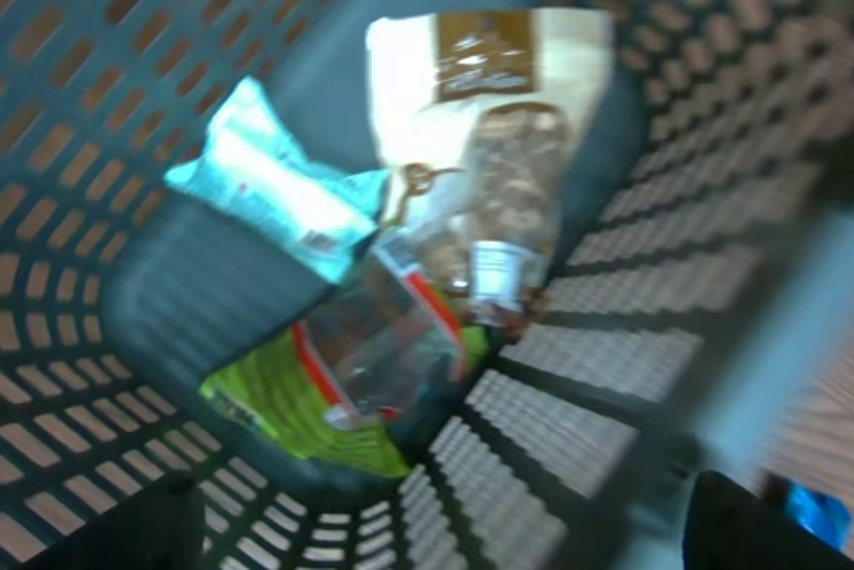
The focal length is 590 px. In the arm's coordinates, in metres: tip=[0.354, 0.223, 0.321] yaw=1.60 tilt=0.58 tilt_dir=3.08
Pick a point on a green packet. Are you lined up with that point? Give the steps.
Green packet: pixel (379, 349)
Going straight down, the gripper lands at: (407, 407)
Gap right in the image ≈ -0.016 m
Gap up in the image ≈ 0.032 m
Image right, in the arm's axes = (cos(yaw), sin(yaw)) = (cos(1.60), sin(1.60)) = (-0.029, 1.000)
Image up, in the arm's axes = (-sin(yaw), cos(yaw)) = (-1.000, -0.029)
Move = gap right * image right + gap up * image up = -0.016 * (-0.029, 1.000) + 0.032 * (-1.000, -0.029) = (-0.032, -0.017) m
Goal = tip + move = (0.354, 0.223) + (-0.032, -0.017) = (0.322, 0.206) m
Distance to move = sqrt((-0.032)^2 + (-0.017)^2) = 0.036 m
Lined up (within 0.02 m)? 0.036 >= 0.02, so no
